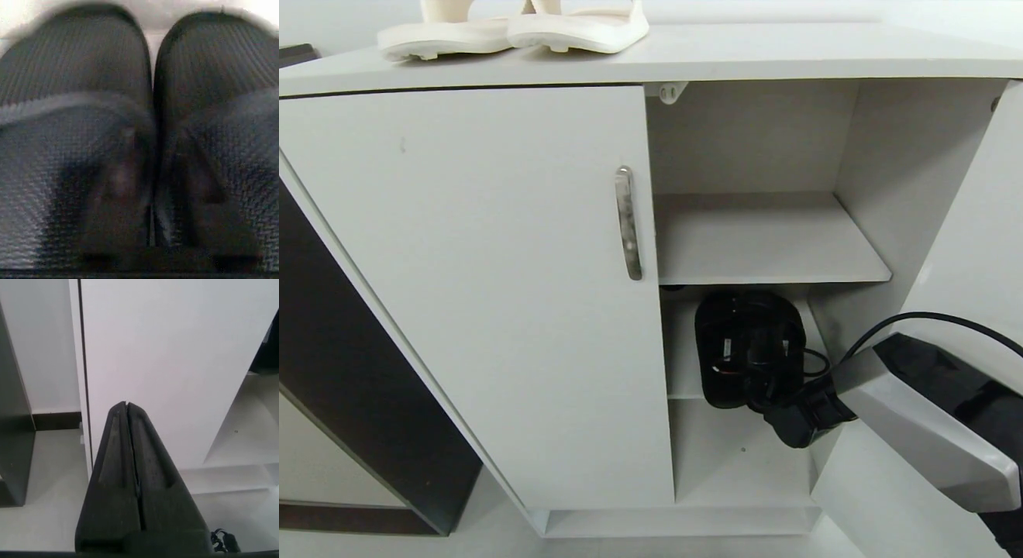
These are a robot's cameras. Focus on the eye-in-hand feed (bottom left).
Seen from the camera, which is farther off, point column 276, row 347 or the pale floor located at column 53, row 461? pale floor located at column 53, row 461
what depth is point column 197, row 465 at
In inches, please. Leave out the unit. 17.3
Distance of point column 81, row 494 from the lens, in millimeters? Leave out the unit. 487
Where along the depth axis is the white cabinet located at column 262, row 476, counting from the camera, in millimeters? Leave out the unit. 530
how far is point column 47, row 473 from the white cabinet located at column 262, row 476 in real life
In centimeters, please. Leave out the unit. 43.8
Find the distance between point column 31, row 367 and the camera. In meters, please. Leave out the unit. 0.477
